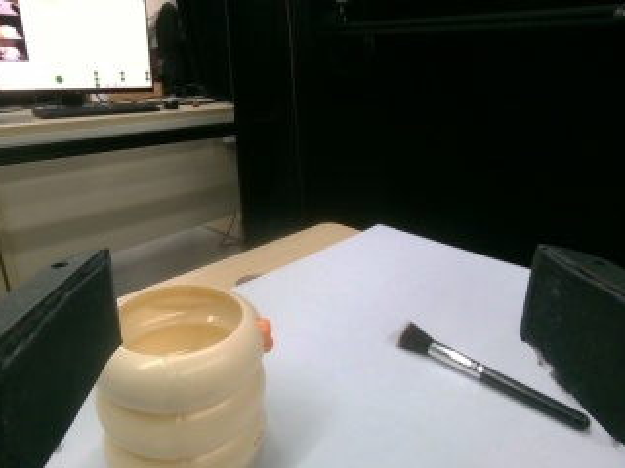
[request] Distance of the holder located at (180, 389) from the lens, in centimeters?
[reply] Maybe 20.7 centimetres.
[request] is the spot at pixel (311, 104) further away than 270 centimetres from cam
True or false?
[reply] false
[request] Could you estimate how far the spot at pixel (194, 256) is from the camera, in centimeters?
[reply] Its depth is about 202.9 centimetres.
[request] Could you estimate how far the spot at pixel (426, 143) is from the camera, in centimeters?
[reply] The camera is 128.6 centimetres from the spot at pixel (426, 143).
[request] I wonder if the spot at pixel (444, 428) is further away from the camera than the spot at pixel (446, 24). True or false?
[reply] false
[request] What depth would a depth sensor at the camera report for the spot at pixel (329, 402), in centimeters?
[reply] Roughly 32.3 centimetres from the viewpoint.
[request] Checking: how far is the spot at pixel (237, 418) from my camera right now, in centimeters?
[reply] Estimated at 23.7 centimetres.
